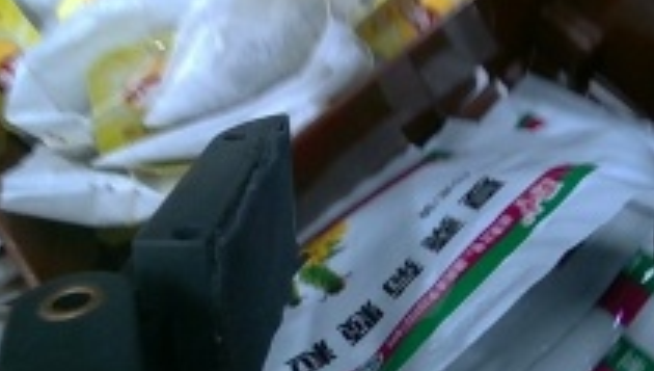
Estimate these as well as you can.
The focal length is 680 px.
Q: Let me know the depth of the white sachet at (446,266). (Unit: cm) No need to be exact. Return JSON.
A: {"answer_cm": 13}
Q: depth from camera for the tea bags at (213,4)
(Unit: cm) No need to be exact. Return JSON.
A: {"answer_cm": 14}
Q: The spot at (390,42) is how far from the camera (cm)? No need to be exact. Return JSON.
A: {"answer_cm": 13}
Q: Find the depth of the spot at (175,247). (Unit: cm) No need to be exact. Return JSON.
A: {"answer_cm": 7}
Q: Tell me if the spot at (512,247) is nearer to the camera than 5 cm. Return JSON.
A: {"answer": false}
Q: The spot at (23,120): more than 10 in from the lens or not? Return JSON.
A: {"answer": false}
